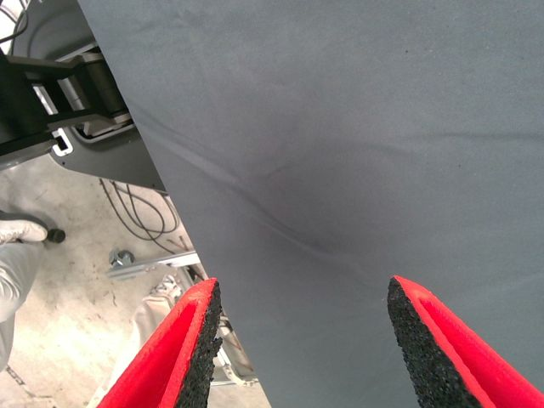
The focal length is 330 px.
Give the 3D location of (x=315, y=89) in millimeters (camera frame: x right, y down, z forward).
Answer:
(28, -78, 213)

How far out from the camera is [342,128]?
221 mm

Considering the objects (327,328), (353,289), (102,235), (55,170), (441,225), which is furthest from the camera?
(102,235)

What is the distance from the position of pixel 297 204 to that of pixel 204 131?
87 mm

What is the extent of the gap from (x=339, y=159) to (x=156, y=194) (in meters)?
1.22

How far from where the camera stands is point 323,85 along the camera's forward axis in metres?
0.21

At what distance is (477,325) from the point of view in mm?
273

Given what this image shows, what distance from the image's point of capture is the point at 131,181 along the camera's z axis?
91.9 cm

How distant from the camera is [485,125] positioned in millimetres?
207

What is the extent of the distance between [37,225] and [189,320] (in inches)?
66.01

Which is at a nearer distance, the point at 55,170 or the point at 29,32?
the point at 29,32

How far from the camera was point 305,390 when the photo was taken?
335 millimetres

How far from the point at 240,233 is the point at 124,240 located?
1355 mm

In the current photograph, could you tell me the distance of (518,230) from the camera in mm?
234

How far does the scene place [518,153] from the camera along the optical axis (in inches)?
8.33

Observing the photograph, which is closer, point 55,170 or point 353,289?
point 353,289

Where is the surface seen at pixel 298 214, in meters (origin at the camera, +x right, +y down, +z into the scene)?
(0.020, 0.004, 0.253)

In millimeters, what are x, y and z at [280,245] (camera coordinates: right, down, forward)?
(6, 29, 267)

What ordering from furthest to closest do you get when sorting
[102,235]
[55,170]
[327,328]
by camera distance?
[102,235]
[55,170]
[327,328]

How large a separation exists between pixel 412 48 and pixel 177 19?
0.15m

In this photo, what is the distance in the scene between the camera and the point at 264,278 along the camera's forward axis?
284 mm

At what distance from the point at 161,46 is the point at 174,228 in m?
1.24

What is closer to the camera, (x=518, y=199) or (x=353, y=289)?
(x=518, y=199)
